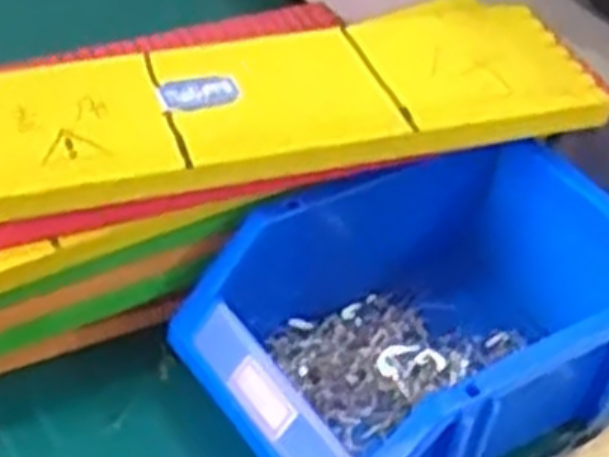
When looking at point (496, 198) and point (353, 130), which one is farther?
point (496, 198)

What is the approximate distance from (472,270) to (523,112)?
94 mm

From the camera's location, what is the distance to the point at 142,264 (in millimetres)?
448

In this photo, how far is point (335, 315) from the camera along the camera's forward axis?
1.650 ft

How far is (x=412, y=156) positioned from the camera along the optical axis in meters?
0.451

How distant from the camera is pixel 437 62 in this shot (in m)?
0.475

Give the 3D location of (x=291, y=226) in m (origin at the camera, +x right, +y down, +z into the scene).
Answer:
(-0.005, -0.001, 0.453)

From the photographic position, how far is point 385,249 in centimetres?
50.5

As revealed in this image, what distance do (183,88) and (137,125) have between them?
32 millimetres

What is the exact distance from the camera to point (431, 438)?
38.4 centimetres

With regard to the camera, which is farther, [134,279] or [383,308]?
[383,308]

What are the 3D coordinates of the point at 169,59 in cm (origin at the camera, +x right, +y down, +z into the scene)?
(-5.8, -7.3, 46.7)

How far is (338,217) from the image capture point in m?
0.467

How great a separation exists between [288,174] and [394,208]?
68mm

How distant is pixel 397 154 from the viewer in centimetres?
44.6

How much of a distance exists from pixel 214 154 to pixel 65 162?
0.189ft

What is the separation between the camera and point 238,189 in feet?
1.426

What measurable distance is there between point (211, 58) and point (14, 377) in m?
0.166

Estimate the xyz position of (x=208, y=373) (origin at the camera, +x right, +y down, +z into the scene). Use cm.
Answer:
(-3.9, 6.0, 44.6)

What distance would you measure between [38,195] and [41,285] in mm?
40
